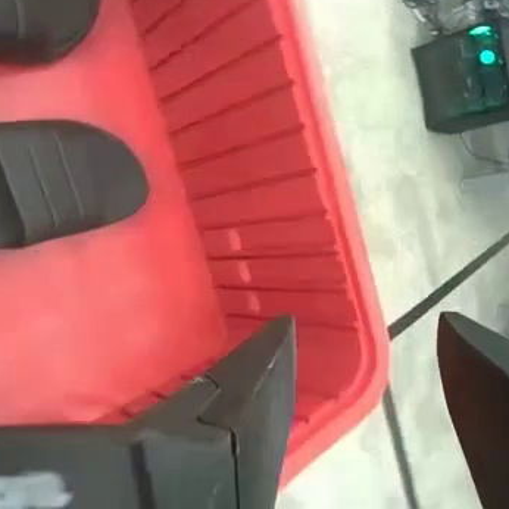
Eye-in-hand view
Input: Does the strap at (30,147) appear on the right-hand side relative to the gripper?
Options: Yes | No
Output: No
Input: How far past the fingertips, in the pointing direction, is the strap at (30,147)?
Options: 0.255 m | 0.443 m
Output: 0.255 m
